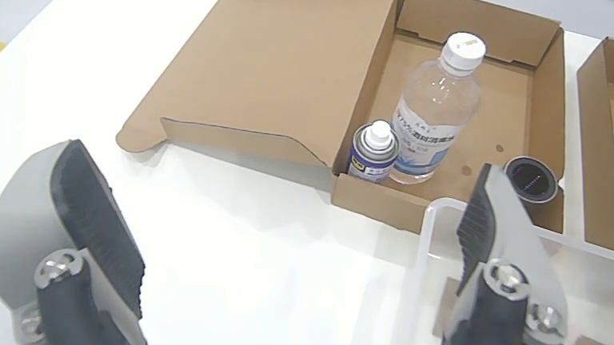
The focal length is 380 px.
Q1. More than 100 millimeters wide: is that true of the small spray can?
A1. no

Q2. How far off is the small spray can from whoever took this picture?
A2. ~343 millimeters

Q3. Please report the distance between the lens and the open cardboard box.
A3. ~496 millimeters

